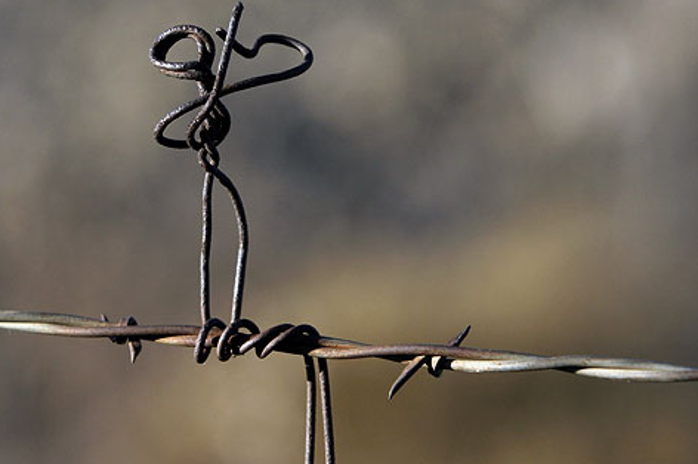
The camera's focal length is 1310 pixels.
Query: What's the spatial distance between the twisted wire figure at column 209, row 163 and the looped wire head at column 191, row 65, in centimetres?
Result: 3.4 cm or so.
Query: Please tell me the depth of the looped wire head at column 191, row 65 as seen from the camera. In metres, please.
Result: About 0.437 m from the camera.
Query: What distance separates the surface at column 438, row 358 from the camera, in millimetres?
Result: I'd estimate 422 mm.
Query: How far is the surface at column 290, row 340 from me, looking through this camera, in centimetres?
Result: Roughly 43.2 cm.
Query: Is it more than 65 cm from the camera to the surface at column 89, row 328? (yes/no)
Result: no
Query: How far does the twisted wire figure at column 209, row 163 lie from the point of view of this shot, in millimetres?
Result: I'd say 445 mm.
